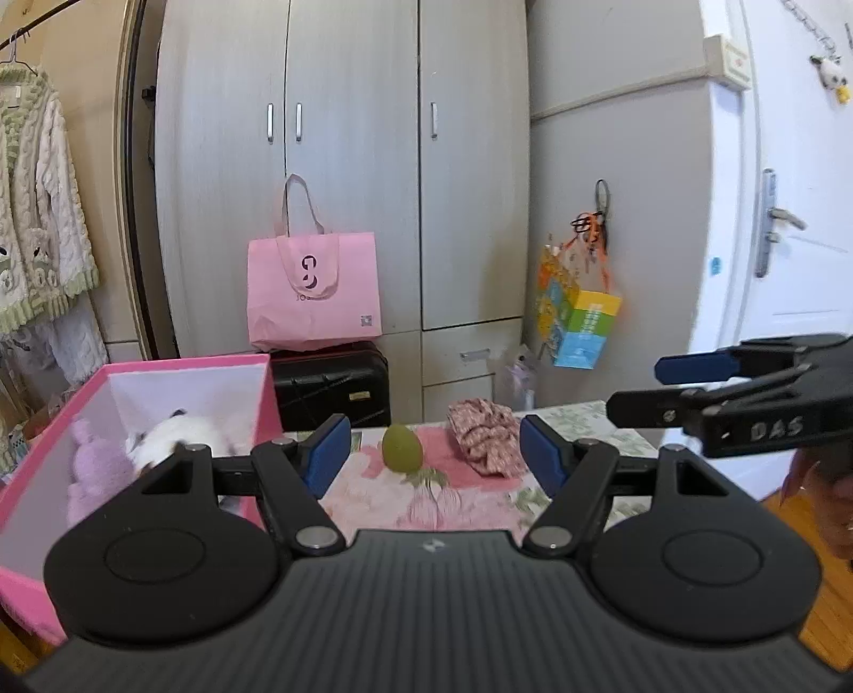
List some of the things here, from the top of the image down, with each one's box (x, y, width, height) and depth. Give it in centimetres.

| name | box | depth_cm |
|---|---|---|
| white wardrobe | [156, 0, 373, 422] | 94.8 |
| white door | [285, 0, 136, 334] | 87.6 |
| white door | [420, 0, 110, 330] | 102.3 |
| white door | [156, 0, 132, 357] | 80.8 |
| pink shopping bag | [247, 174, 135, 177] | 89.8 |
| colorful gift bag | [537, 234, 85, 135] | 79.5 |
| black suitcase | [271, 342, 120, 89] | 88.6 |
| crumpled patterned cloth | [448, 398, 80, 80] | 37.3 |
| white plush toy | [126, 409, 107, 67] | 21.9 |

